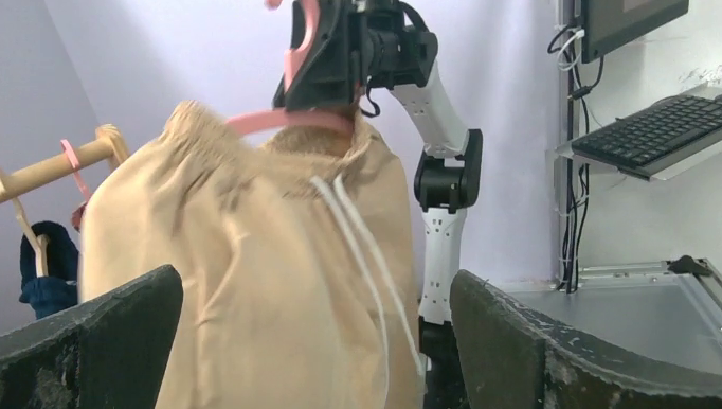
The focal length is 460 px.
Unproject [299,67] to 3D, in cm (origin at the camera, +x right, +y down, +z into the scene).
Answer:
(-5.6, -12.3, 41.2)

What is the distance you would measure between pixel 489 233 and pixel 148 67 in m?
0.837

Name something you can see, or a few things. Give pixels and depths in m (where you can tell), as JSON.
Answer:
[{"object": "hanger", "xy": [311, 16]}, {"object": "shorts", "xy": [247, 314], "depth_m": 0.266}]

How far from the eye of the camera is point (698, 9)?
2.860 ft

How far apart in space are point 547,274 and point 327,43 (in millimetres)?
834

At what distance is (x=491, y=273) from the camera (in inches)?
42.44

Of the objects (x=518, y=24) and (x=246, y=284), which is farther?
(x=518, y=24)

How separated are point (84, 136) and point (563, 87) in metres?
0.999

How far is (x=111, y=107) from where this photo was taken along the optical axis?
103.2 centimetres

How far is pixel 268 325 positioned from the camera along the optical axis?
0.895 feet

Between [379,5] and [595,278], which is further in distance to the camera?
[595,278]

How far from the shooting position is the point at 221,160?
11.91 inches

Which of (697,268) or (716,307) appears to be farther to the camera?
(697,268)

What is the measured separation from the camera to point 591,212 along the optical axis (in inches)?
41.17

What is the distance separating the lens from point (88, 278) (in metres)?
0.238

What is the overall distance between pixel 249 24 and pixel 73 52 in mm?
419

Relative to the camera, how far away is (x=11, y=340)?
8.0 cm

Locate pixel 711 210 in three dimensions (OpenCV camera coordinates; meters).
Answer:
(0.752, 0.014, 1.020)
